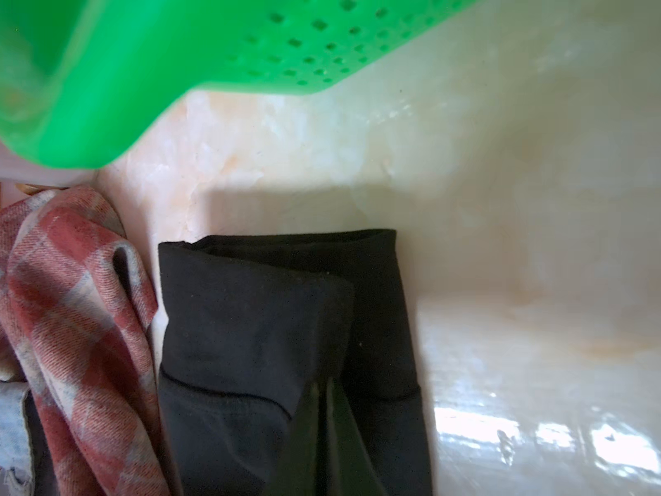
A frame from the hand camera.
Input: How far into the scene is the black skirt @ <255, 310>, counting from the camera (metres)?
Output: I'd estimate 0.113m.
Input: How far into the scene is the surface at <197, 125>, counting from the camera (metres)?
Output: I'd estimate 0.174m.
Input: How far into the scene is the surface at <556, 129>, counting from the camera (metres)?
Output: I'd estimate 0.091m.
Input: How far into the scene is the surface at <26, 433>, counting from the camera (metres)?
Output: I'd estimate 0.286m.
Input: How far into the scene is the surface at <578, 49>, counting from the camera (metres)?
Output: I'd estimate 0.086m.
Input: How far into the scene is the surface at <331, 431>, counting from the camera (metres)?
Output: I'd estimate 0.073m.
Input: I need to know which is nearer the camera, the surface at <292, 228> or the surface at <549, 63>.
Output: It's the surface at <549, 63>.
